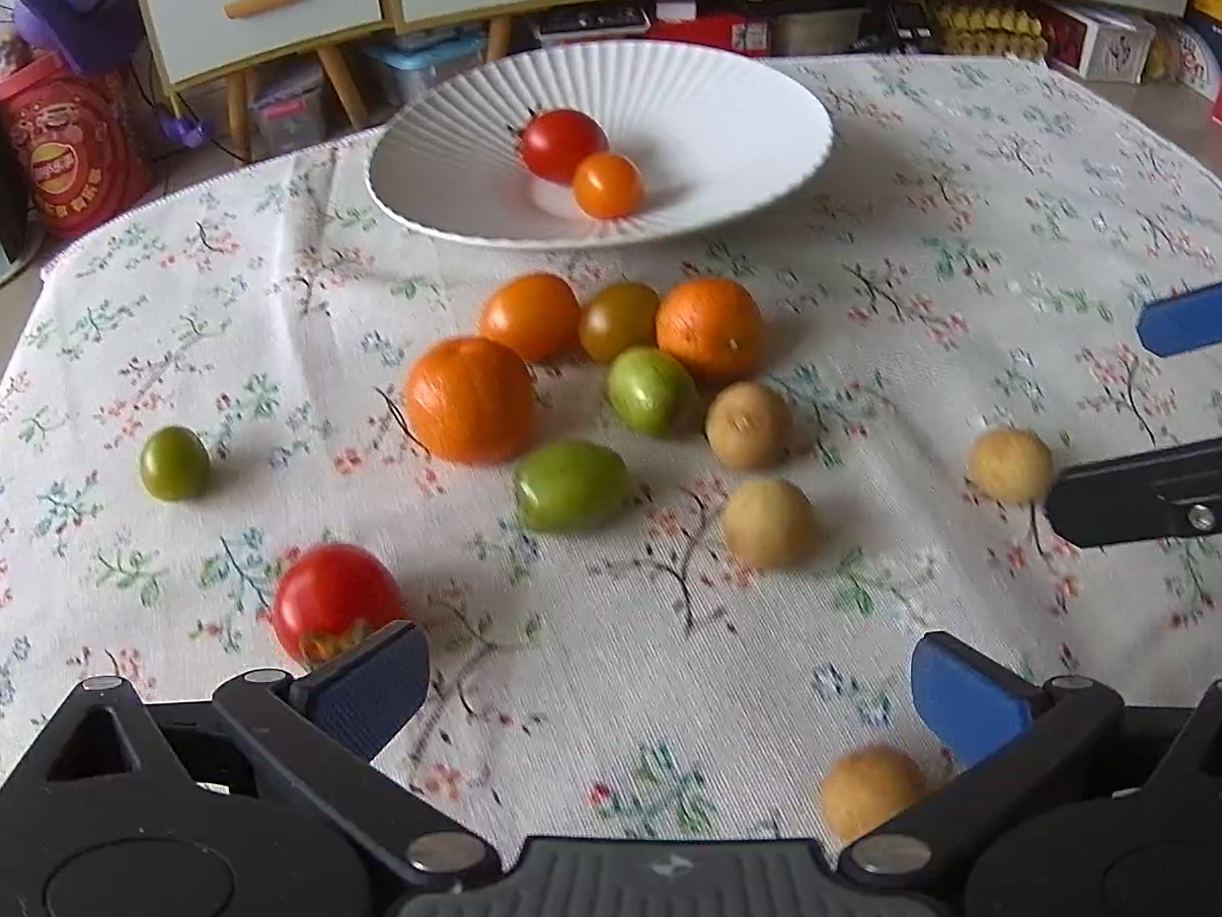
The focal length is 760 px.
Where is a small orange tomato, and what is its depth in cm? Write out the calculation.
Pixel: (608, 184)
Opposite edges: (570, 186), (644, 186)
Span in pixels = 644 - 570 = 74 px
True span ≈ 3.2 cm
Depth = focal length × true span / span in pixels = 760 × 3.2 / 74 = 32.9 cm
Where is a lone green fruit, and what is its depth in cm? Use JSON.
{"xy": [174, 463], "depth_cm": 22.3}
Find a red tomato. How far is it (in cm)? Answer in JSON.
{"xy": [562, 144], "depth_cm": 32.7}
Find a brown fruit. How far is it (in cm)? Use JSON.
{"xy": [871, 790], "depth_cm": 15.5}
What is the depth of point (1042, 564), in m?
0.219
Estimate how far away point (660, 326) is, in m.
0.258
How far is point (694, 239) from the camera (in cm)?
32.3
